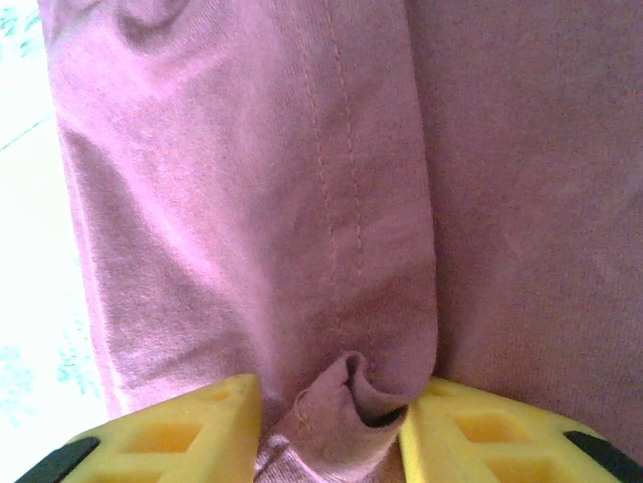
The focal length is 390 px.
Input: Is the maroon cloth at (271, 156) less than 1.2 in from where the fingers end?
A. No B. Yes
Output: A
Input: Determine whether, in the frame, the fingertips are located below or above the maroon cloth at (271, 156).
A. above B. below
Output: B
